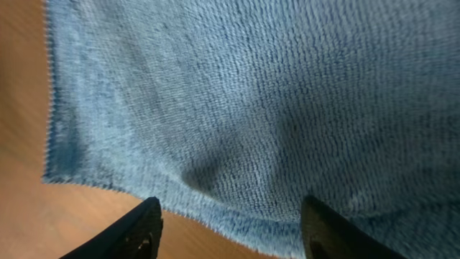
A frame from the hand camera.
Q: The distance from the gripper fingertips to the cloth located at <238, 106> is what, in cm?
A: 4.5 centimetres
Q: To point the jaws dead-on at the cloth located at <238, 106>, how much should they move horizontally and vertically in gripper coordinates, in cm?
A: 0.5 centimetres right, 3.7 centimetres up
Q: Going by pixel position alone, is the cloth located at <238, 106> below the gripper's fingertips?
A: no
